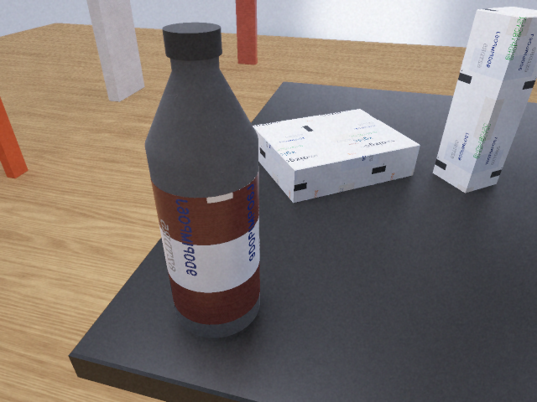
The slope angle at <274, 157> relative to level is 89 deg.
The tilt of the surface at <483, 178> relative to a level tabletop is 90 deg.
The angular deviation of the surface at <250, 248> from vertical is 0 deg.
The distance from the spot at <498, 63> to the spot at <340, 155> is 176 millimetres.
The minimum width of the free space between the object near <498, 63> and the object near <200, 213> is 282 millimetres.
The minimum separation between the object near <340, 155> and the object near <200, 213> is 125 millimetres.
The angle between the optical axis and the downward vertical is 56 deg.
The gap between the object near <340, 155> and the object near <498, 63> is 28 millimetres.
